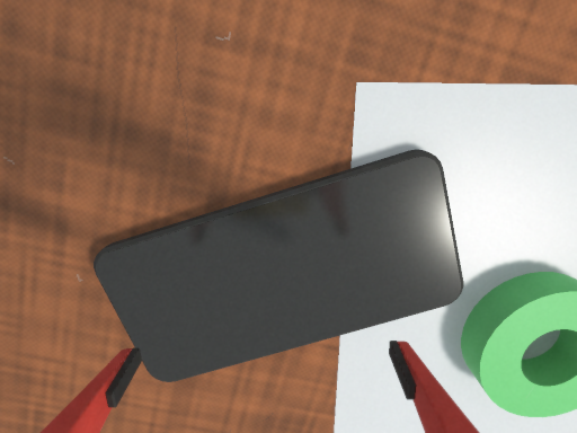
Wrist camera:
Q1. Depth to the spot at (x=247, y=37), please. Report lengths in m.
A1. around 0.146 metres

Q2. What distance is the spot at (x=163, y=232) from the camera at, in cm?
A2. around 16.2 centimetres

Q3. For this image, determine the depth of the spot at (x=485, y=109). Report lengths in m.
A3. around 0.156 metres

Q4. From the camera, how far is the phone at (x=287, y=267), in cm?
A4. around 16.8 centimetres

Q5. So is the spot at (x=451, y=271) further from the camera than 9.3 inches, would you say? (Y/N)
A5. N

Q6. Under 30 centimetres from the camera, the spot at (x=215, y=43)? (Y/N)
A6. Y

